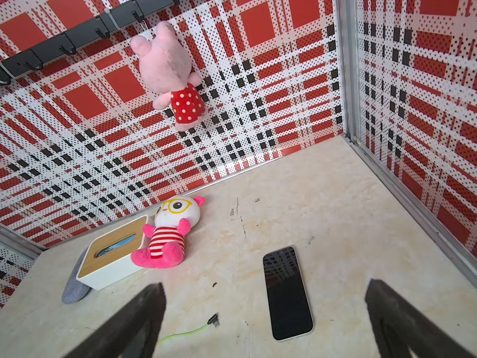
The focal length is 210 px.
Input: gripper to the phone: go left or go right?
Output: right
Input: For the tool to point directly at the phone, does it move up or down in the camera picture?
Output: down
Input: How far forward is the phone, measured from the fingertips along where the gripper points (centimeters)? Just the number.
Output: 18.3
